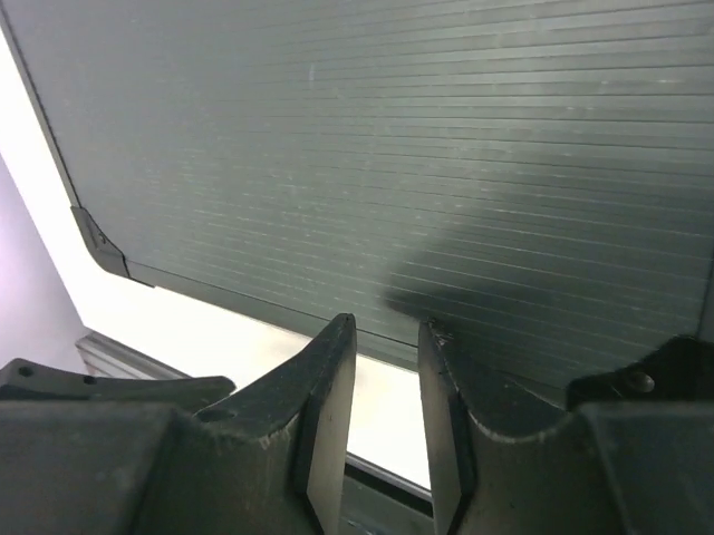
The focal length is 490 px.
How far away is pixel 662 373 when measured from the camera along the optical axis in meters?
0.109

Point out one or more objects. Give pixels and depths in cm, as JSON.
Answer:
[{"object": "lid", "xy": [430, 146], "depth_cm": 12.6}]

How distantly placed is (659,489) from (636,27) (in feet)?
0.288

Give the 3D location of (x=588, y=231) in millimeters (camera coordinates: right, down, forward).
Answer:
(53, -8, 107)

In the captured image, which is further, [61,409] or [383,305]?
[383,305]

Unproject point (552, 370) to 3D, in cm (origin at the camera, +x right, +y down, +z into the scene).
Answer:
(5.3, 2.8, 12.7)

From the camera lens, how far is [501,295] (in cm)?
12.9

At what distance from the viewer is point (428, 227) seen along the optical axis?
136 mm

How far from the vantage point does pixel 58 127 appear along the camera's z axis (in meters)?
0.242

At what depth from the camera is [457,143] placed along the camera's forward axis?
4.74 inches

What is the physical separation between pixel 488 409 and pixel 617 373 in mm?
61

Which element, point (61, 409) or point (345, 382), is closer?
point (61, 409)

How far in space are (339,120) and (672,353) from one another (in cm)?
10.6

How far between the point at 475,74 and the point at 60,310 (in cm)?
78.0

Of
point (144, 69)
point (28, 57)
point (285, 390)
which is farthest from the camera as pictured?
point (28, 57)

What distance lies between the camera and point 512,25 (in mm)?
99

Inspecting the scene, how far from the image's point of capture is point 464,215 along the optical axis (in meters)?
0.127

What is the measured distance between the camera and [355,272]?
16.2 centimetres
